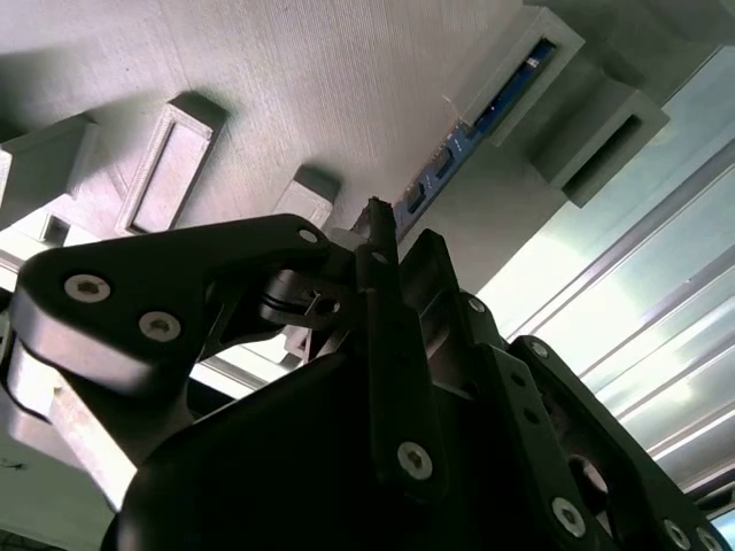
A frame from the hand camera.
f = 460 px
1. Quick one: depth of the spot at pixel 509,62 in centimeters? Number only.
12.5
2. Would you say the spot at pixel 372,25 lies more than 30 centimeters from where the camera is? Return a boolean.
false
3. Tell me the distance between the camera and the spot at pixel 409,347. [centimeters] Number only.
9.0
